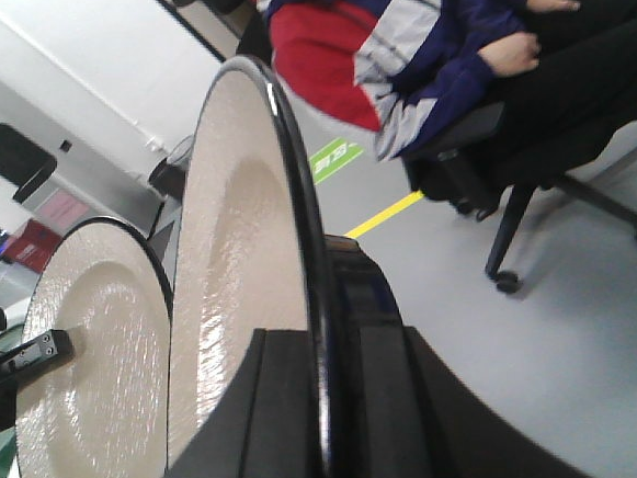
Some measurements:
[request] I'd like the distance from the camera to pixel (x=375, y=363). (Unit: mm) No need to be exact. Spell it out.
[reply] ninety-seven millimetres
[request] Judge whether pixel (x=322, y=34) lies more than 2000 millimetres away from the camera. Reply YES or NO.
[reply] NO
[request] Of pixel (x=504, y=167) and pixel (x=78, y=376), which one is farther from the camera?
[reply] pixel (x=504, y=167)
[request] Can you tell me whether pixel (x=602, y=437) or pixel (x=386, y=235) is closer to the camera?
[reply] pixel (x=602, y=437)
[request] Estimate how far from the lens pixel (x=401, y=257) is. (Unit: mm) No need to be exact. Spell it out.
[reply] one thousand eight hundred sixty-seven millimetres
[request] How far from pixel (x=602, y=437) is pixel (x=322, y=34)? (Unit: mm) No need to be exact. Spell it out.
[reply] one thousand eighteen millimetres
[request] What distance separates pixel (x=386, y=235) from pixel (x=375, y=363)? (Unit: mm) No need to be exact. Spell it out.
[reply] one thousand eight hundred eighteen millimetres
[request] Pixel (x=78, y=376) is how far from pixel (x=504, y=167)? (Unit: mm) No need to be exact. Spell it out.
[reply] one thousand thirty-four millimetres
